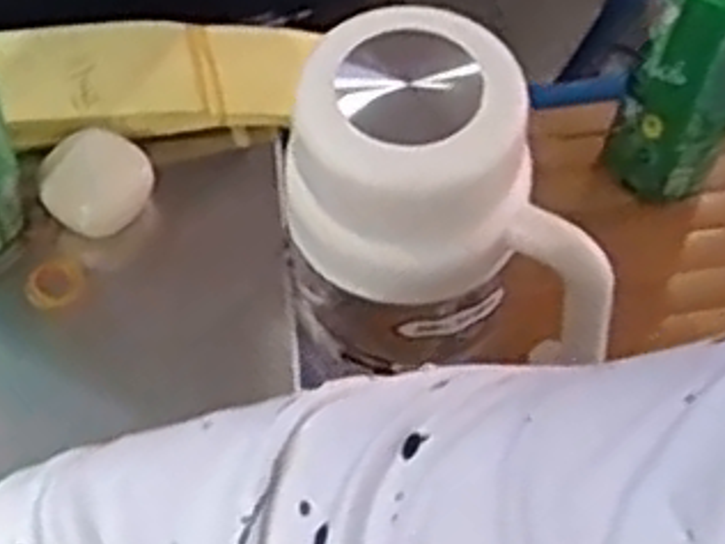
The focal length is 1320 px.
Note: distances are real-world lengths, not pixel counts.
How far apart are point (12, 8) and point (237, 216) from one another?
14.9 centimetres

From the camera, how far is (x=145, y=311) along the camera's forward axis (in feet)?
1.951

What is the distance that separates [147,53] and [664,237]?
0.890ft

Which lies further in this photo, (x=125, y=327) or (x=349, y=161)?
(x=125, y=327)

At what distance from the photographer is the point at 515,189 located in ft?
1.652

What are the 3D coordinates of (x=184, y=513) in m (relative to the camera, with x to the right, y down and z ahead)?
(-0.040, 0.054, 0.293)

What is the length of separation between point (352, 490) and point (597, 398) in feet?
0.182

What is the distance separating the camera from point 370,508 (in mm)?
277

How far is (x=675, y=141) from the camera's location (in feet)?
2.063

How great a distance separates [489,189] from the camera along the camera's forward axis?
1.599ft

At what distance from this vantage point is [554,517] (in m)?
0.252

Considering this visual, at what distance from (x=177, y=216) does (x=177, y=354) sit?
0.063 metres

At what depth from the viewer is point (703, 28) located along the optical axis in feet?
1.851

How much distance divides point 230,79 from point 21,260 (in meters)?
0.129

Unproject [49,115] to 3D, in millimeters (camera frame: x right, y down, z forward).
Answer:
(-142, -71, 591)

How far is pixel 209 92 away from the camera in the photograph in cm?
60.3

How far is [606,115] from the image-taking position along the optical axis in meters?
0.683

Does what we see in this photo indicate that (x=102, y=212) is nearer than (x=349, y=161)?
No

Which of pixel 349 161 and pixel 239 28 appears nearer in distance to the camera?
pixel 349 161

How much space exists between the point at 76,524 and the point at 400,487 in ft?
0.263

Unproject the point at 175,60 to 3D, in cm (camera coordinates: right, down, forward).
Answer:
(-8.6, -9.7, 60.0)
